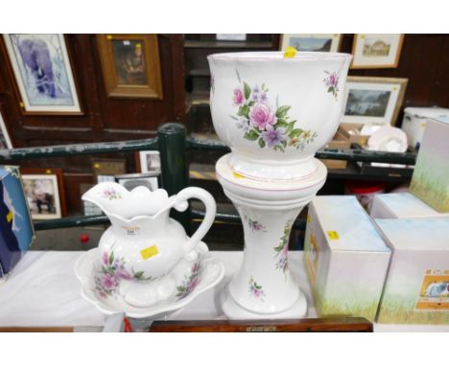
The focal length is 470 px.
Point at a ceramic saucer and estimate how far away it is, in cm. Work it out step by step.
Location: (159, 309)
Edge pixels: (82, 288), (221, 279)
Size in pixels = sqrt((221 - 82)^2 + (288 - 279)^2) = 139 px
True size ≈ 30.5 cm
Depth = focal length * true size / size in pixels = 470 * 30.5 / 139 = 103.1 cm
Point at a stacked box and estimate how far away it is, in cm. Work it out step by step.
Location: (343, 258)
Edge pixels: (333, 196), (355, 315)
Size in pixels = sqrt((355 - 333)^2 + (315 - 196)^2) = 121 px
True size ≈ 25.9 cm
Depth = focal length * true size / size in pixels = 470 * 25.9 / 121 = 100.6 cm
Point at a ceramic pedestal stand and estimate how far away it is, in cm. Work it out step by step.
Location: (266, 242)
Edge pixels: (262, 317), (270, 181)
Size in pixels = sqrt((270 - 262)^2 + (317 - 181)^2) = 136 px
True size ≈ 29.1 cm
Depth = focal length * true size / size in pixels = 470 * 29.1 / 136 = 100.6 cm
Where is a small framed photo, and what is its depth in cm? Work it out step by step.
Location: (373, 100)
Edge pixels: (344, 106), (404, 92)
Size in pixels = sqrt((404 - 344)^2 + (106 - 92)^2) = 62 px
True size ≈ 31.3 cm
Depth = focal length * true size / size in pixels = 470 * 31.3 / 62 = 237.3 cm
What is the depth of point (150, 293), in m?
1.050
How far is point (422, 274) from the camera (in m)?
0.987
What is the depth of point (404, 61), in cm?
242.1
